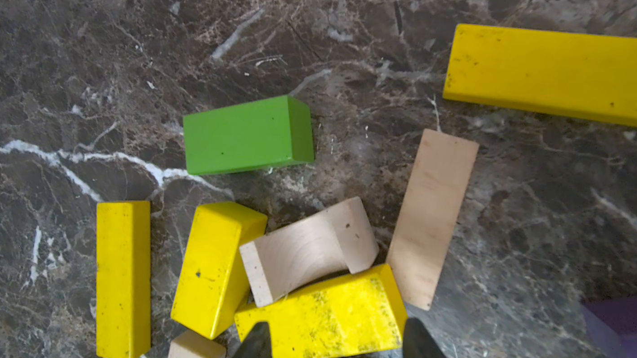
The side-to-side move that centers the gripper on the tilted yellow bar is 7mm left.
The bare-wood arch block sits 64mm from the gripper's fingertips.
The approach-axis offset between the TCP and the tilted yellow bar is 36mm.
